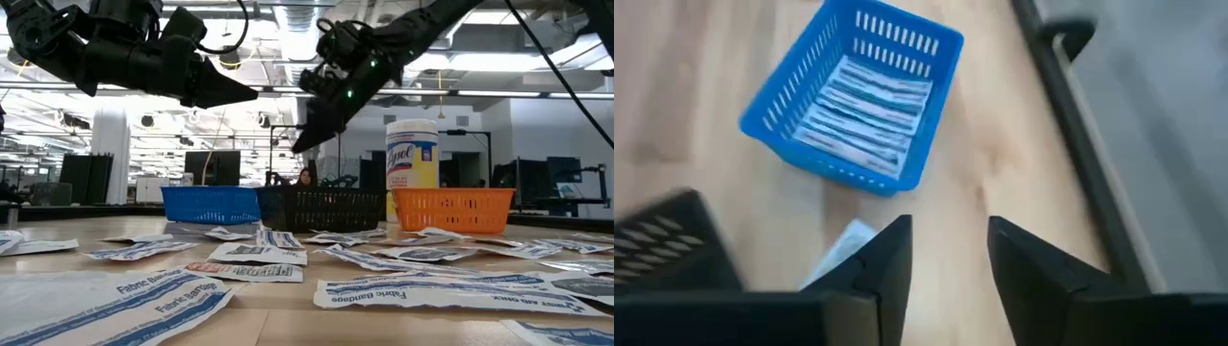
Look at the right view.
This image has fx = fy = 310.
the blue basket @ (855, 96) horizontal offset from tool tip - 0.071 metres to the left.
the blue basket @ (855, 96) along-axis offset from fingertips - 0.189 metres.
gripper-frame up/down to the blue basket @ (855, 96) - 0.022 metres up.
